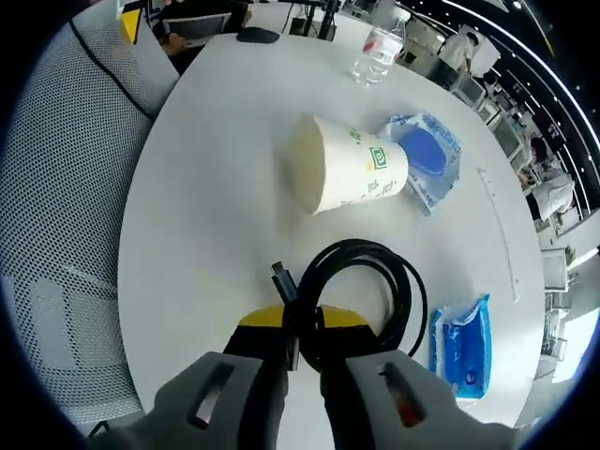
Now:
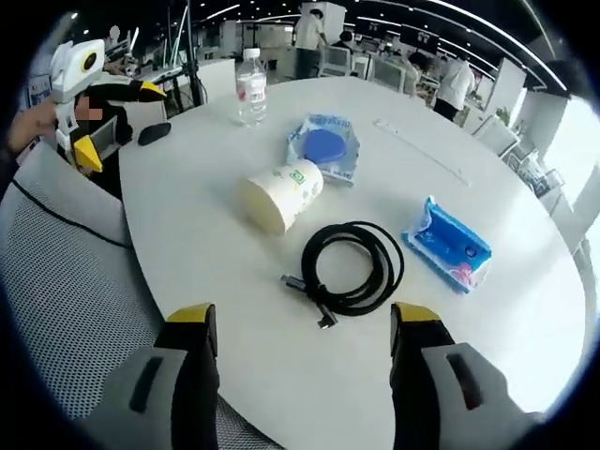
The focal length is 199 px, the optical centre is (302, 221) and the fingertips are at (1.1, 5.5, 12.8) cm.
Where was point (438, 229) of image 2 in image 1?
[468, 333]
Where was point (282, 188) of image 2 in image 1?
[350, 157]
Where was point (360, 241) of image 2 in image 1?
[395, 287]
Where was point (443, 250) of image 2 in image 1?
[454, 356]
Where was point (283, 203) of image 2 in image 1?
[338, 176]
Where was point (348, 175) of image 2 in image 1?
[430, 201]
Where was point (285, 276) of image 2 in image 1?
[280, 265]
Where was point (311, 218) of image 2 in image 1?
[359, 219]
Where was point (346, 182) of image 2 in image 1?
[424, 207]
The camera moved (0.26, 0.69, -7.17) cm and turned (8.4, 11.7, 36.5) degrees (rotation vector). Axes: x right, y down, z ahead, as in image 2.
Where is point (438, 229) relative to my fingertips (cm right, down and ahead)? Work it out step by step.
In image 1: (468, 333)
Lens distortion: too large to triangulate
Depth ≈ 22.4 cm
Right of the camera ≈ 18.3 cm
Down from the camera ≈ 1.0 cm
From the fingertips = (right, down, depth) − fingertips = (18.3, 1.0, 22.4) − (1.1, 5.5, 12.8) = (17.2, -4.5, 9.6) cm
If I closed now, would that point be between the fingertips? no
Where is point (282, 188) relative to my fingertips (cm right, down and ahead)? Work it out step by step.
In image 1: (350, 157)
Lens distortion: small
Corrected for the turn = (350, 157) rotated by (-8.4, -11.7, -36.5) degrees = (274, 184)
Disparity in x = 274 − 282 = -8 px, too small to triangulate
Depth ≈ 19.6 cm
Right of the camera = (x − centre x) × depth ÷ focal length = (282 − 302) × 19.6 ÷ 199 = -2.0 cm
Down from the camera = (y − centre y) × depth ÷ focal length = (188 − 221) × 19.6 ÷ 199 = -3.3 cm
From the fingertips = (right, down, depth) − fingertips = (-2.0, -3.3, 19.6) − (1.1, 5.5, 12.8) = (-3.1, -8.8, 6.8) cm
If I closed now, would that point be between the fingertips? no
